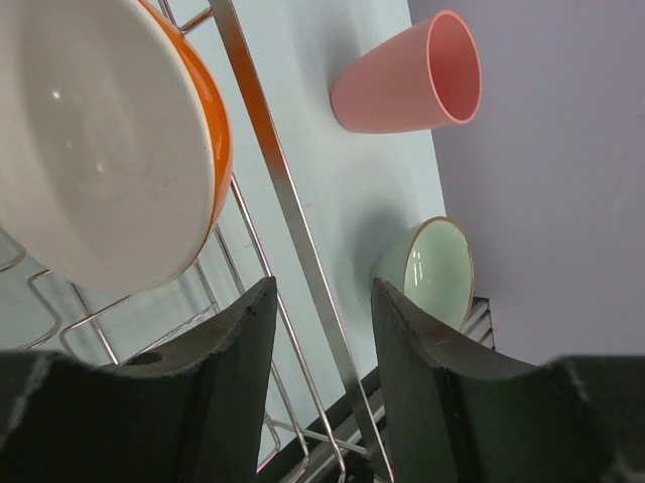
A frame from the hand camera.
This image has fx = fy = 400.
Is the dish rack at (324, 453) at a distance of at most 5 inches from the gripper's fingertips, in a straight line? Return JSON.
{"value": false}

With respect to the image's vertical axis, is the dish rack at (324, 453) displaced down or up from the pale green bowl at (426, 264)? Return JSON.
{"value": "down"}

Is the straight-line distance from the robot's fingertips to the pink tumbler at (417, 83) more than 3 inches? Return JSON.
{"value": true}

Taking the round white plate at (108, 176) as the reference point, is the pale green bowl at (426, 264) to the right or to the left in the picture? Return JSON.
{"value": "right"}

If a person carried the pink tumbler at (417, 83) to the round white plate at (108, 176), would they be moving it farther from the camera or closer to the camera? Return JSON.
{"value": "closer"}

